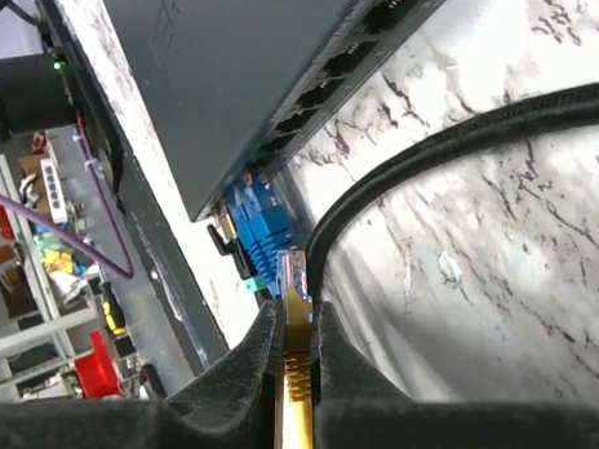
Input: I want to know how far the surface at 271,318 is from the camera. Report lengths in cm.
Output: about 12.6 centimetres
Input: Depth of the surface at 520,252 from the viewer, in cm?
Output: about 9.7 centimetres
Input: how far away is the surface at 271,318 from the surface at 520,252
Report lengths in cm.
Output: about 6.1 centimetres
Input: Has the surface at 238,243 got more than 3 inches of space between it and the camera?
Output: yes
